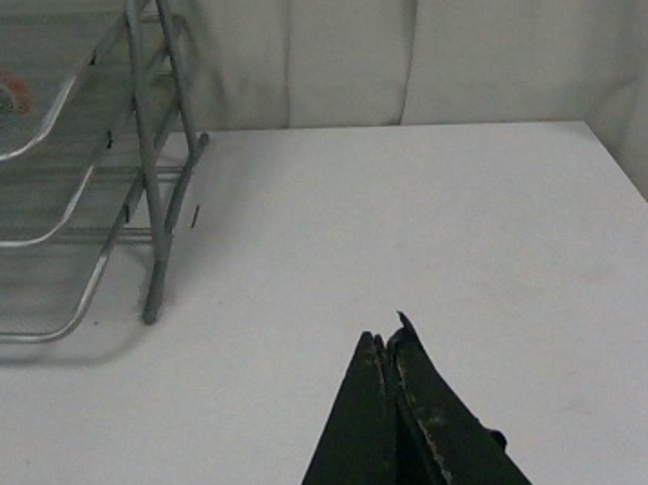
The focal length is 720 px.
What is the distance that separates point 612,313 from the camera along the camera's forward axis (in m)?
0.50

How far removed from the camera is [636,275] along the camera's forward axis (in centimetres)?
53.4

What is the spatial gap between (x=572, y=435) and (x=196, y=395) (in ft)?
0.72

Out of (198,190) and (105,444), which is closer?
(105,444)

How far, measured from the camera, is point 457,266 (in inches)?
21.44

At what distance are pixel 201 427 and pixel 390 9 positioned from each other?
41.4cm

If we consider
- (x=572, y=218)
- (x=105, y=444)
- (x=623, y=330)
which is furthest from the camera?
(x=572, y=218)

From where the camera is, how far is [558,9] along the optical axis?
65.6cm

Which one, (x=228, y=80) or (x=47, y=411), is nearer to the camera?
(x=47, y=411)

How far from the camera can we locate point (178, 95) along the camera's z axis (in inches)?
25.16

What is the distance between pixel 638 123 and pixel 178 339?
495mm

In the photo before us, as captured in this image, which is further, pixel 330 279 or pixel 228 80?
pixel 228 80

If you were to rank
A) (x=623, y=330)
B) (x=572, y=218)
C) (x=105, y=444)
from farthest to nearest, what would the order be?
(x=572, y=218) → (x=623, y=330) → (x=105, y=444)

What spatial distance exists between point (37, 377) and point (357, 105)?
0.40 meters

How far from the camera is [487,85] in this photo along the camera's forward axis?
0.70 meters

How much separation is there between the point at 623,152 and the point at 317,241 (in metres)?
0.35

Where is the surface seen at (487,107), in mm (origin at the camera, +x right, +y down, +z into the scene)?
(162, -135, 714)

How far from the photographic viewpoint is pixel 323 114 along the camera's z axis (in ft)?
2.34

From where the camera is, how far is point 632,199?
617 millimetres

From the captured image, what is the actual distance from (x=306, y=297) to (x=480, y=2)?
326 millimetres

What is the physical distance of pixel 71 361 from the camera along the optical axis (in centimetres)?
46.5

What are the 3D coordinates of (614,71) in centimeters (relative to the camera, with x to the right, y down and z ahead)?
(28.2, -16.7, 69.9)

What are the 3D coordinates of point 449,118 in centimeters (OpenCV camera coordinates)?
(12.5, -12.4, 71.7)
